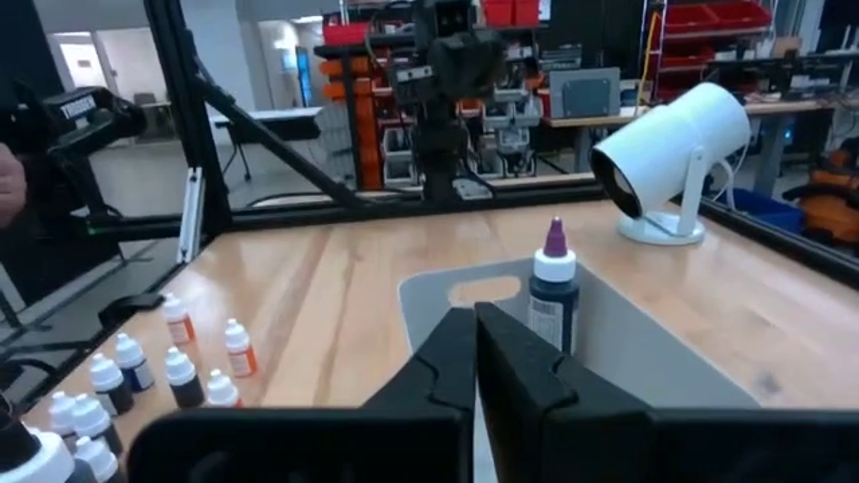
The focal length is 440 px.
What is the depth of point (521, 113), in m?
2.160
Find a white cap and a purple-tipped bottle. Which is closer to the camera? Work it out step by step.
White cap: pixel (94, 454), depth ≈ 23.7 cm
Purple-tipped bottle: pixel (553, 306), depth ≈ 29.3 cm
Compare the depths: 23.7 < 29.3
Closer to the camera: white cap
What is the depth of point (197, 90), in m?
0.615
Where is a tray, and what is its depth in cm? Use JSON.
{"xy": [631, 350], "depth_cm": 26.8}
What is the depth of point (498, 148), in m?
2.213
